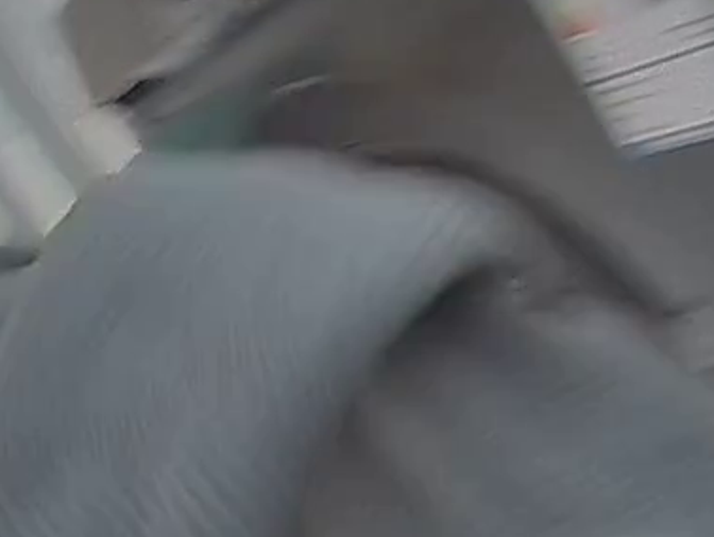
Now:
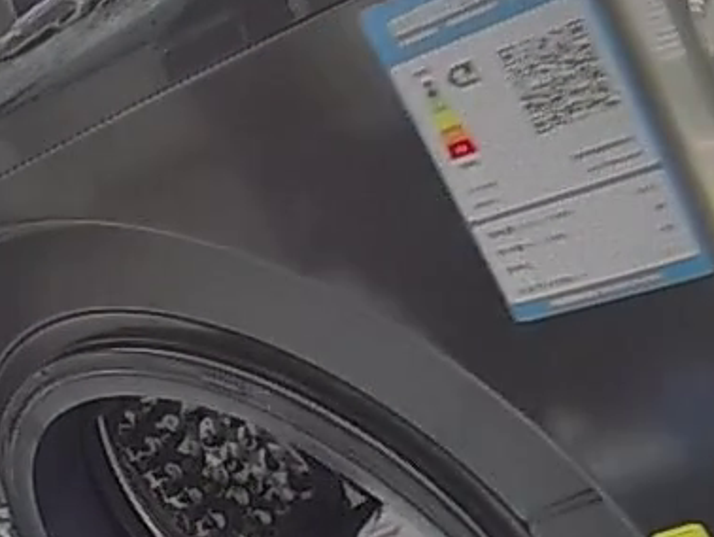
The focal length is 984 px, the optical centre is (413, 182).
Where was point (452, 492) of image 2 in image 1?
[613, 282]
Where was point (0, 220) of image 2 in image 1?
[294, 70]
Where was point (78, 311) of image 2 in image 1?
[355, 137]
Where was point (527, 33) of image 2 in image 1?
out of view
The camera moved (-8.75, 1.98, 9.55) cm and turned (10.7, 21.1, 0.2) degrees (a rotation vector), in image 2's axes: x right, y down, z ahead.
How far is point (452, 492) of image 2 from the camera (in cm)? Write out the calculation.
In image 1: (613, 282)
Lens distortion: too large to triangulate
Estimated depth ≈ 37.3 cm
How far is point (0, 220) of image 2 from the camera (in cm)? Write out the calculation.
In image 1: (294, 70)
Lens distortion: too large to triangulate
Estimated depth ≈ 39.0 cm
